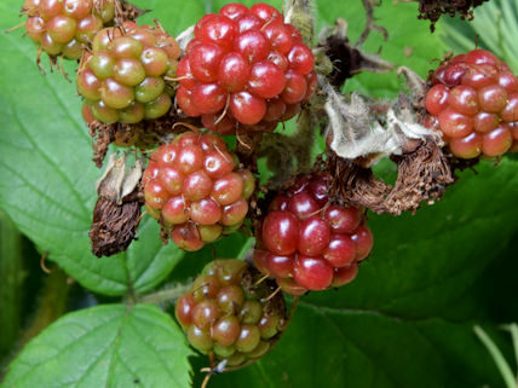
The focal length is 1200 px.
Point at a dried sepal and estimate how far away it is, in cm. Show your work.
Position in the image: (370, 128)
Endpoints: (329, 120), (436, 139)
Apparent size = √((436 − 329)² + (139 − 120)²) = 109 px
True size ≈ 1.2 cm
Distance = focal length × true size / apparent size = 1200 × 1.2 / 109 = 13.2 cm
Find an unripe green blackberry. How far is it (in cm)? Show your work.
Position in the image: (196, 189)
Endpoints: (182, 134), (211, 242)
Apparent size = √((211 − 182)² + (242 − 134)²) = 112 px
True size ≈ 1.2 cm
Distance = focal length × true size / apparent size = 1200 × 1.2 / 112 = 12.9 cm
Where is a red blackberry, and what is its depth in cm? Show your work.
Position in the image: (245, 70)
Endpoints: (177, 93), (308, 48)
Apparent size = √((308 − 177)² + (93 − 48)²) = 139 px
True size ≈ 1.5 cm
Distance = focal length × true size / apparent size = 1200 × 1.5 / 139 = 12.9 cm
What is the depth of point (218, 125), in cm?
13.0
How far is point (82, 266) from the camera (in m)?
0.17
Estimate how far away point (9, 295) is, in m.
0.20
